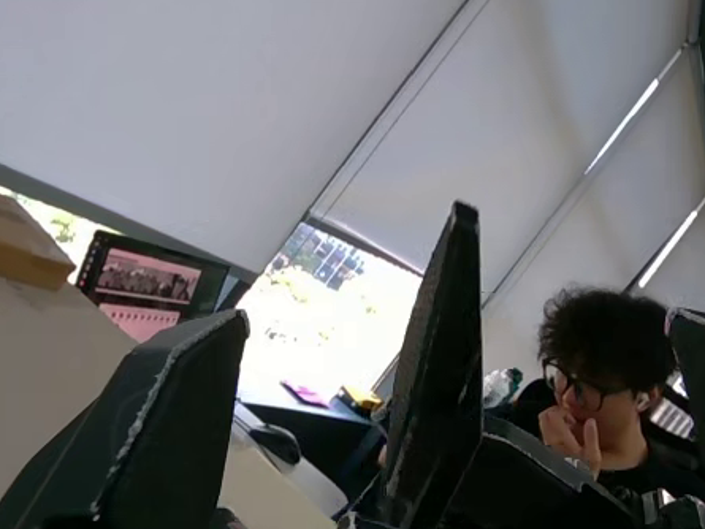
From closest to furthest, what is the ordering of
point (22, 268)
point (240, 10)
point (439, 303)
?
point (439, 303)
point (22, 268)
point (240, 10)

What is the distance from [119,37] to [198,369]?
800 mm

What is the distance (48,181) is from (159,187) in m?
0.155

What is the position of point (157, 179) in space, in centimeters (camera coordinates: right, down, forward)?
(-27.4, -12.0, 92.0)

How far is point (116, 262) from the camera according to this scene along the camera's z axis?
85.6 centimetres

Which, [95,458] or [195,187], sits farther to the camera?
[195,187]

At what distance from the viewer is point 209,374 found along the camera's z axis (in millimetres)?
85

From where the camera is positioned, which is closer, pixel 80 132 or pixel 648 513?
pixel 648 513

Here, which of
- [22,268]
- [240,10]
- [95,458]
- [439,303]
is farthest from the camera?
[240,10]

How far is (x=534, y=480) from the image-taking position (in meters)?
0.157

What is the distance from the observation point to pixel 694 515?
0.467 ft

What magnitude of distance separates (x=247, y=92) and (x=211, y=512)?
91.8 cm

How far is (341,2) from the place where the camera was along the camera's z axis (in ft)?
3.162

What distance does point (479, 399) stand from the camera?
4.91 inches

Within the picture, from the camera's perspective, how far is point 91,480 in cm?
6.2

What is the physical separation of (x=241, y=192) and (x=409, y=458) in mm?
948

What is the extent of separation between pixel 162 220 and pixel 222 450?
0.910m

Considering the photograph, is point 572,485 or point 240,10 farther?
point 240,10

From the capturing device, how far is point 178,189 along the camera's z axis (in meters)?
0.951

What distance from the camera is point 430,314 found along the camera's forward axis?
0.122m

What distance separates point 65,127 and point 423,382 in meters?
0.783

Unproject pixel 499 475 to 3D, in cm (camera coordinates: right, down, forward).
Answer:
(3.8, 5.4, 15.6)

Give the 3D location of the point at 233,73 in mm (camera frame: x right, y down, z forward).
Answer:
(-167, -270, 916)
